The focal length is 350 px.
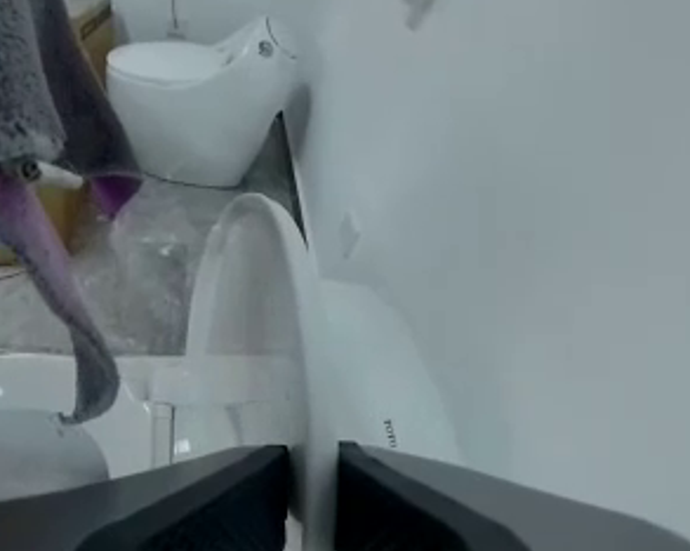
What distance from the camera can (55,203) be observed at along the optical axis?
0.840 meters

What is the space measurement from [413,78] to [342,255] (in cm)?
45.0

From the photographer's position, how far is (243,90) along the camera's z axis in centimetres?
98.9

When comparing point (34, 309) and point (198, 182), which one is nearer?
point (34, 309)

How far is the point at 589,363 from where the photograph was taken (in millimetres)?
309

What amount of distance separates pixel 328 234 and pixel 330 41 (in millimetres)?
675

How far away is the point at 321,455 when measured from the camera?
0.316ft

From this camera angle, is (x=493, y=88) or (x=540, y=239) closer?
(x=540, y=239)

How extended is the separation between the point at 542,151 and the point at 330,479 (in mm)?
410

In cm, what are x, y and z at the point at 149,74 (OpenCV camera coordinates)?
(-59.1, -62.5, 90.8)

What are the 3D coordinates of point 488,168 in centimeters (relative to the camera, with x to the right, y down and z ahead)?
(19.2, -14.1, 45.0)

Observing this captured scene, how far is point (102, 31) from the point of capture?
1.041 metres

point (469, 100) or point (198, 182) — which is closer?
point (469, 100)

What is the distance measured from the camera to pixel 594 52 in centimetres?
29.6

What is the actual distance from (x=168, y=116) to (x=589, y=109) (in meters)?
1.117

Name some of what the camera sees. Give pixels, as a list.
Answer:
- raised toilet lid [257, 328]
- white wall [688, 137]

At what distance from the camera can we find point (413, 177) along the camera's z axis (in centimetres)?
62.1

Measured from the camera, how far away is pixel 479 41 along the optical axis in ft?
1.491
